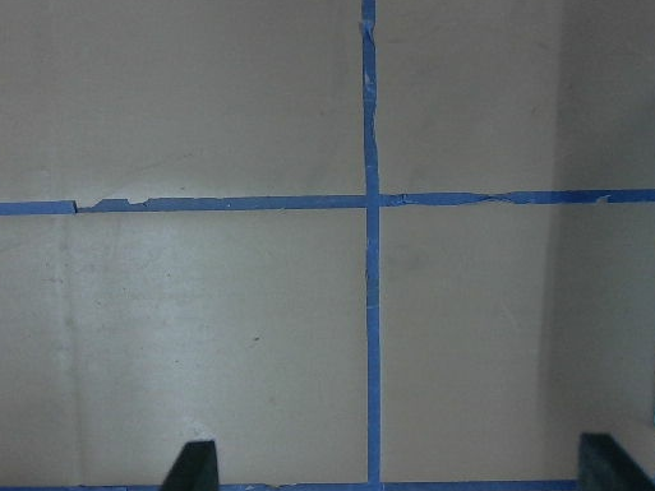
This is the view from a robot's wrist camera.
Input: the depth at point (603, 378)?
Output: Its depth is about 0.468 m.
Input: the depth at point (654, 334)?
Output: Its depth is about 0.461 m.
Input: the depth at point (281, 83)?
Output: Its depth is about 0.446 m.
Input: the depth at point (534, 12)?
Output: Its depth is about 0.429 m.
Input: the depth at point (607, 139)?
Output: Its depth is about 0.440 m.
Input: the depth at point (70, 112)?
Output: Its depth is about 0.457 m.
